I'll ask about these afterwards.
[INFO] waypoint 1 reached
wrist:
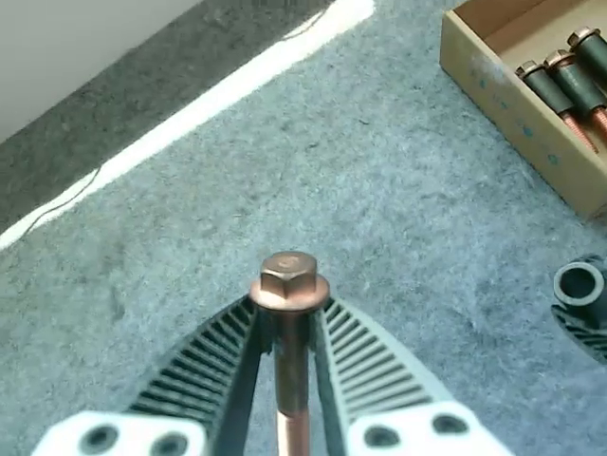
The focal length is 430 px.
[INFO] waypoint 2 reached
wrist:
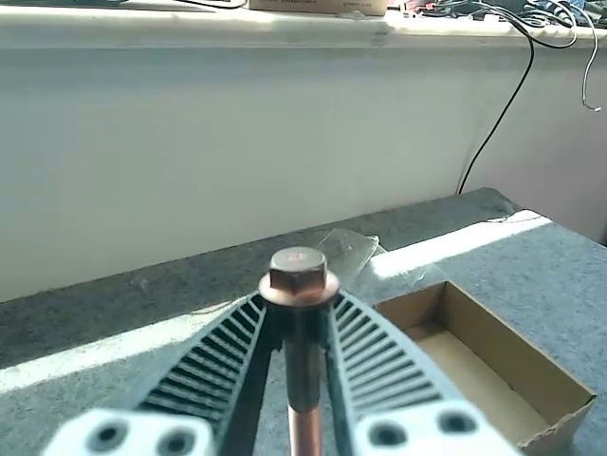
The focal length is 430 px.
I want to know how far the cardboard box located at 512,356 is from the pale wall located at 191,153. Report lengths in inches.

14.5

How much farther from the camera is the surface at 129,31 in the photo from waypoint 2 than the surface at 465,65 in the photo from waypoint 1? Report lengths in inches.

2.6

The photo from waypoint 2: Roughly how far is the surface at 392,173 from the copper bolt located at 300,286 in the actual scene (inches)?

21.9

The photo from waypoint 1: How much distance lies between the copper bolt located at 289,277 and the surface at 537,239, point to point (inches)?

8.6

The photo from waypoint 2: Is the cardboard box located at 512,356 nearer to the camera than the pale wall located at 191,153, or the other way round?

cardboard box

